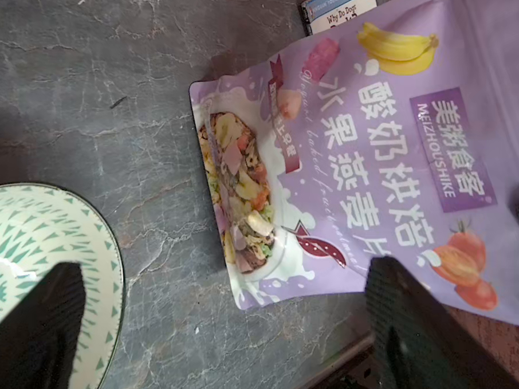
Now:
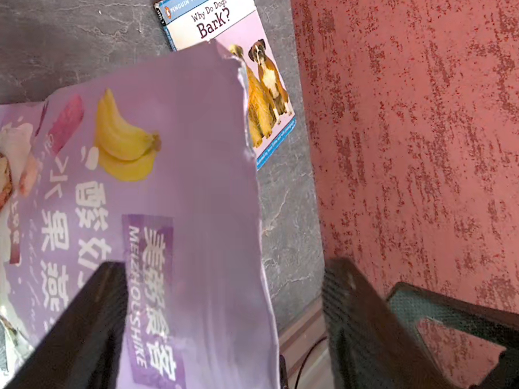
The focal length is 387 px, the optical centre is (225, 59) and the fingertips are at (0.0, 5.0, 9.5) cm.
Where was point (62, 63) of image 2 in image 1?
[237, 45]
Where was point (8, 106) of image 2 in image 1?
[204, 83]
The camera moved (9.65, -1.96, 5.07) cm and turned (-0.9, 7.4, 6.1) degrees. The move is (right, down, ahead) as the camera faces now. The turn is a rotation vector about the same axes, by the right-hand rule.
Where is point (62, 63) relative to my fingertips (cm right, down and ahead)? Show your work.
Match in image 1: (237, 45)
Lens distortion: small
With the camera's turn undone = (237, 45) rotated by (0.9, -7.4, -6.1) degrees = (185, 40)
Parallax in x = 185 - 62 = 123 px
Pixels from centre = 185 - 225 = -40 px
Depth = (focal length * move right - pixels from centre * move ahead) / parallax = (387 * 9.65 - (-40) * 5.07) / 123 = (3734.55 - (-202.8)) / 123 = 3937.35 / 123 = 32.0 cm
Right of the camera = (x - centre x) * depth / focal length = (62 - 225) * 32.0 / 387 = -13.5 cm
Down from the camera = (y - centre y) * depth / focal length = (63 - 59) * 32.0 / 387 = 0.3 cm
From the fingertips = (right, down, depth) - fingertips = (-13.5, 0.3, 32.0) - (0.0, 5.0, 9.5) = (-13.5, -4.7, 22.5) cm
Would closing now pinch that exact spot? no
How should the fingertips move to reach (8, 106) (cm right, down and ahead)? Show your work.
Match in image 1: (204, 83)
Lens distortion: small
With the camera's turn undone = (204, 83) rotated by (0.9, -7.4, -6.1) degrees = (156, 82)
Parallax in x = 156 - 8 = 148 px
Pixels from centre = 156 - 225 = -69 px
Depth = (focal length * move right - pixels from centre * move ahead) / parallax = (387 * 9.65 - (-69) * 5.07) / 148 = (3734.55 - (-349.83)) / 148 = 4084.38 / 148 = 27.6 cm
Right of the camera ≈ -15.5 cm
Down from the camera ≈ 3.1 cm
From the fingertips = (right, down, depth) - fingertips = (-15.5, 3.1, 27.6) - (0.0, 5.0, 9.5) = (-15.5, -1.9, 18.1) cm
Would closing now pinch that exact spot? no
